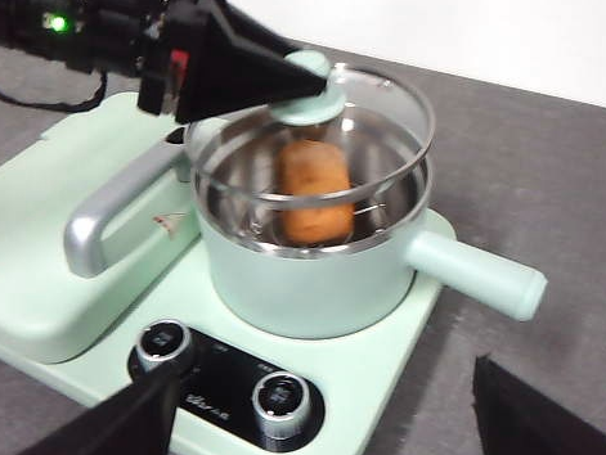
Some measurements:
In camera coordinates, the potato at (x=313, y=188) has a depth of 370mm.
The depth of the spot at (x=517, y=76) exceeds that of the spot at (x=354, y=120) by 310mm.
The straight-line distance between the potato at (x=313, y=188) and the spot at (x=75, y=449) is 293mm.
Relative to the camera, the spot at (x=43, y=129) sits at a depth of 674mm.
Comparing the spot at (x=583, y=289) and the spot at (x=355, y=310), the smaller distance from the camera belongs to the spot at (x=355, y=310).
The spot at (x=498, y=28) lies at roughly 691mm from the camera.
